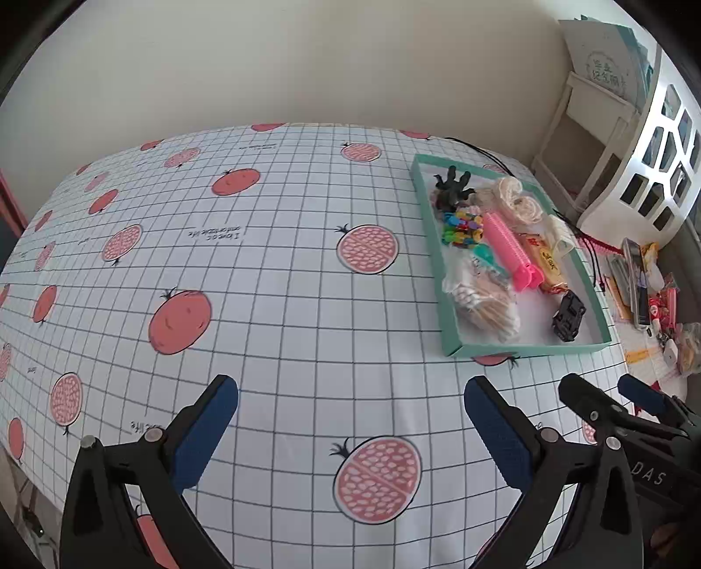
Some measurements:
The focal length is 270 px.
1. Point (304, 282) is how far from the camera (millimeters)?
about 244 mm
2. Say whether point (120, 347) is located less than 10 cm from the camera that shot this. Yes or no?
no
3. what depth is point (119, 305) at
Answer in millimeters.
about 212 mm
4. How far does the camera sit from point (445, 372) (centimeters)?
about 20.8 cm
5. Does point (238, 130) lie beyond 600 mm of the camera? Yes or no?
no
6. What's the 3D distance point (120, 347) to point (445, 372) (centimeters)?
about 30.4 cm
